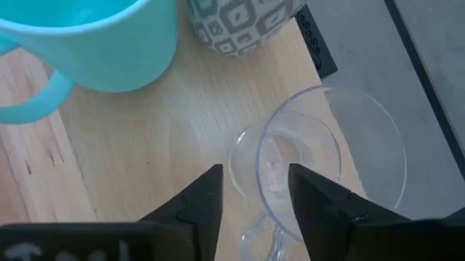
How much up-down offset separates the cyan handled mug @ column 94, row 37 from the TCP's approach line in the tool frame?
Up by 6 centimetres.
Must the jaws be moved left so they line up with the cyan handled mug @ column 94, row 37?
Yes.
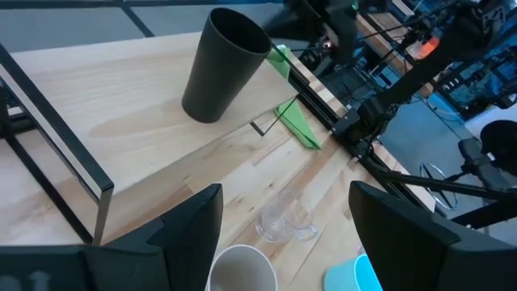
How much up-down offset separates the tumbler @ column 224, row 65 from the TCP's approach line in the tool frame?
Up by 4 centimetres.
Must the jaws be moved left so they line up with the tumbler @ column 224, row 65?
Yes.
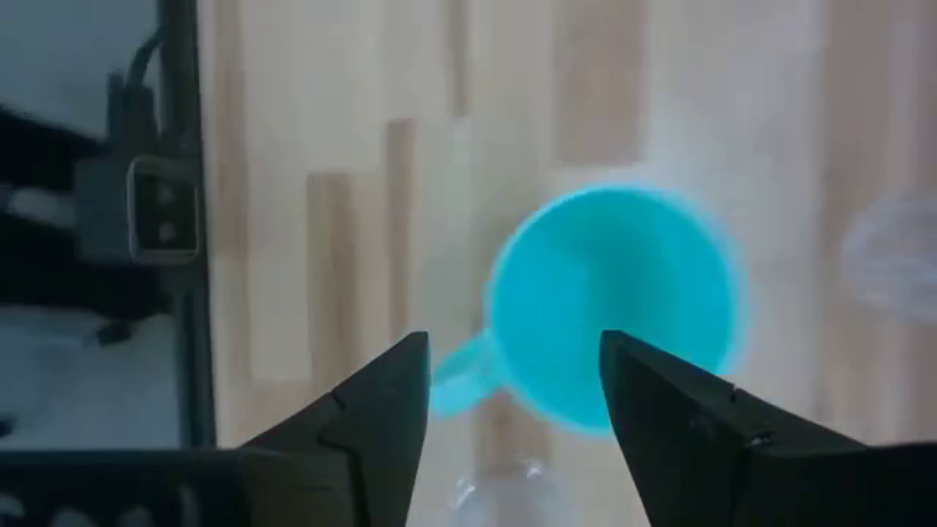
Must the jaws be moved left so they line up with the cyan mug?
No.
